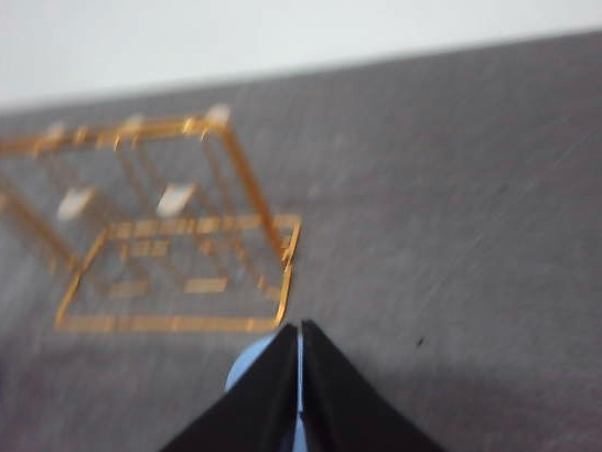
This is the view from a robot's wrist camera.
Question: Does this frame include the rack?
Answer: Yes

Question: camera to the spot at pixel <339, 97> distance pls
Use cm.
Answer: 64.1 cm

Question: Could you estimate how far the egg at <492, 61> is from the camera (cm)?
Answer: No egg in view

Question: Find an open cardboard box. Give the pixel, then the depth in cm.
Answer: No open cardboard box in view

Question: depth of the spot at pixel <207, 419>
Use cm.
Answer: 8.0 cm

